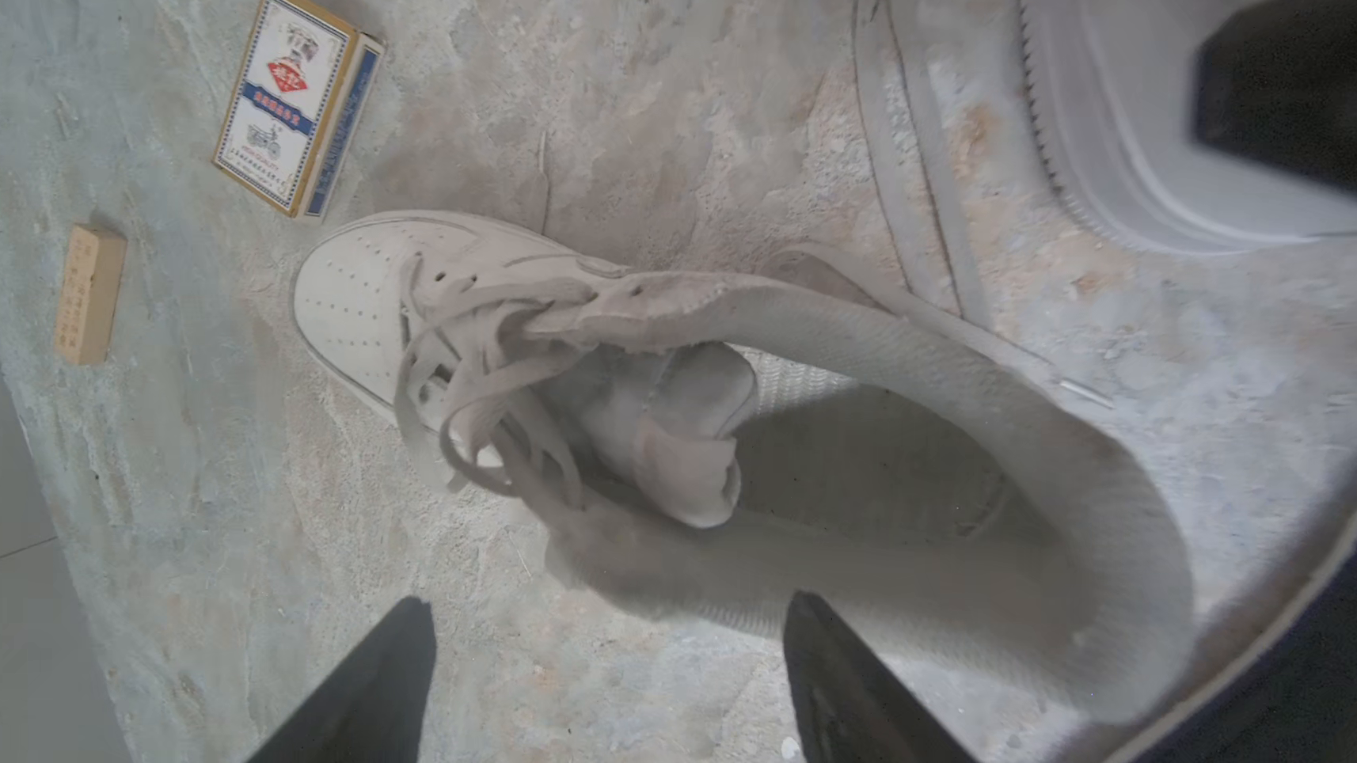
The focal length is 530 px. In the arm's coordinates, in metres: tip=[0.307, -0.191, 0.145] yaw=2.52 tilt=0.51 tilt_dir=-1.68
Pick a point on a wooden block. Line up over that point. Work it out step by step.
Wooden block: pixel (94, 250)
Going straight down, the gripper lands at: (695, 435)
Gap right in the image ≈ -0.328 m
Gap up in the image ≈ 0.078 m
Image right, in the arm's axes = (cos(yaw), sin(yaw)) = (cos(2.52), sin(2.52)) = (-0.813, 0.582)
Image up, in the arm's axes = (-sin(yaw), cos(yaw)) = (-0.582, -0.813)
Move = gap right * image right + gap up * image up = -0.328 * (-0.813, 0.582) + 0.078 * (-0.582, -0.813) = (0.221, -0.254) m
New position = tip + move = (0.307, -0.191) + (0.221, -0.254) = (0.528, -0.445) m
Distance to move = sqrt(0.221^2 + (-0.254)^2) = 0.337 m
Lined up before moving (within 0.02 m)? 0.337 >= 0.02, so no
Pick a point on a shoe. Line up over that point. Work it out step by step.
Shoe: pixel (395, 279)
Going straight down, the gripper lands at: (695, 435)
Gap right in the image ≈ -0.103 m
Gap up in the image ≈ 0.059 m
Image right, in the arm's axes = (cos(yaw), sin(yaw)) = (cos(2.52), sin(2.52)) = (-0.813, 0.582)
Image up, in the arm's axes = (-sin(yaw), cos(yaw)) = (-0.582, -0.813)
Move = gap right * image right + gap up * image up = -0.103 * (-0.813, 0.582) + 0.059 * (-0.582, -0.813) = (0.049, -0.108) m
New position = tip + move = (0.307, -0.191) + (0.049, -0.108) = (0.356, -0.299) m
Distance to move = sqrt(0.049^2 + (-0.108)^2) = 0.119 m
Lined up before moving (within 0.02 m)? 0.119 >= 0.02, so no
